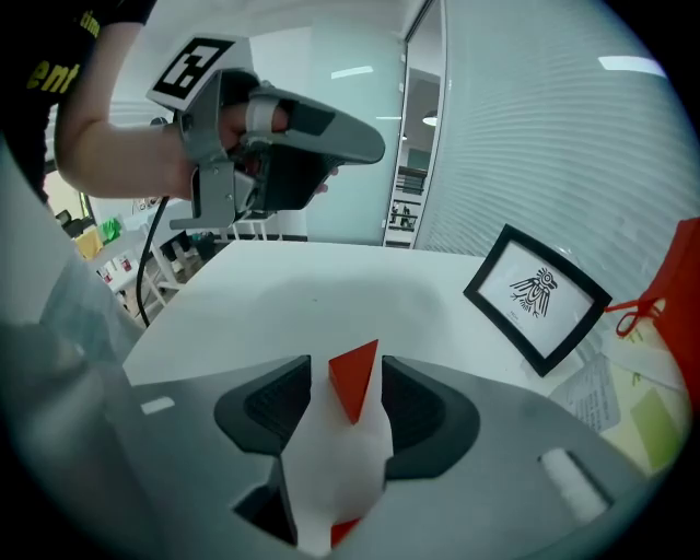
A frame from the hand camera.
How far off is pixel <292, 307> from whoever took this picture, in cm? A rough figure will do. roughly 16 centimetres
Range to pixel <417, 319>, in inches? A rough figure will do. roughly 6 inches
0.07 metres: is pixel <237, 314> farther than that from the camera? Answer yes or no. yes
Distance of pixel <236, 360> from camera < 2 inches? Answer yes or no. no
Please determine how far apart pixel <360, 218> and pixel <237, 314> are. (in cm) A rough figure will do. roughly 174 centimetres
